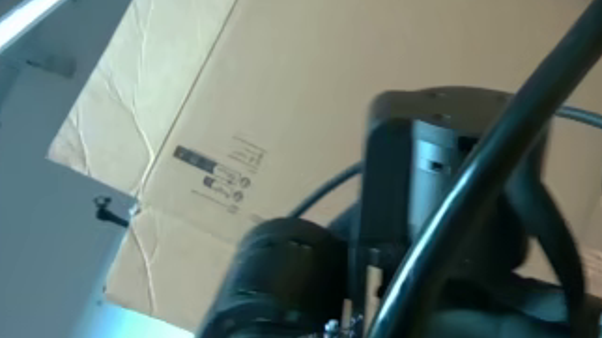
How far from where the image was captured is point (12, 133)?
146.68 inches

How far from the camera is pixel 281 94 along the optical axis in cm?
96.5

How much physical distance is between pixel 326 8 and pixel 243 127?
0.232 meters

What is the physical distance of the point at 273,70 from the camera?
96.3 cm

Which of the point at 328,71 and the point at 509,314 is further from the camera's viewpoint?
the point at 328,71

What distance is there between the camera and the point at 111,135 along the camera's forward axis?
37.71 inches

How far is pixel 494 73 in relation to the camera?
3.208 ft

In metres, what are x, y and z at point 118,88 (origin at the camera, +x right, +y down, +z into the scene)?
(-0.277, -0.125, 0.956)

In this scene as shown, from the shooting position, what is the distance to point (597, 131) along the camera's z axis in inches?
39.05

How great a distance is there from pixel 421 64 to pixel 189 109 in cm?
37.7

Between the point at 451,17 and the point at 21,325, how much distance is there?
3.516 meters

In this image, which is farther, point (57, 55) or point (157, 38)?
point (57, 55)

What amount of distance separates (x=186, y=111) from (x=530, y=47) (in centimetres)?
57.0

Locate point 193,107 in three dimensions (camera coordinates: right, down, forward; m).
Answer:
(-0.164, -0.097, 0.960)

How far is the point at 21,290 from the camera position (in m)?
3.715

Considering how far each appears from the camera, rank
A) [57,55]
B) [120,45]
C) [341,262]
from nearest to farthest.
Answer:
[341,262] < [120,45] < [57,55]

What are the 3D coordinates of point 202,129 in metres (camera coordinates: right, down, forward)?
(-0.150, -0.062, 0.962)

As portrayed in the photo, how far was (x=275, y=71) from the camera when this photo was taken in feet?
3.161

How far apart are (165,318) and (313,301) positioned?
77.5 centimetres

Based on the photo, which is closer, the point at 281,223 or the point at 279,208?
the point at 281,223

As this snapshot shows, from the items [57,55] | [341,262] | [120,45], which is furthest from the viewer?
[57,55]

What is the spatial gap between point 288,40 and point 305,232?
28.21 inches

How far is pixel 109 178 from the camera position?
0.960 metres
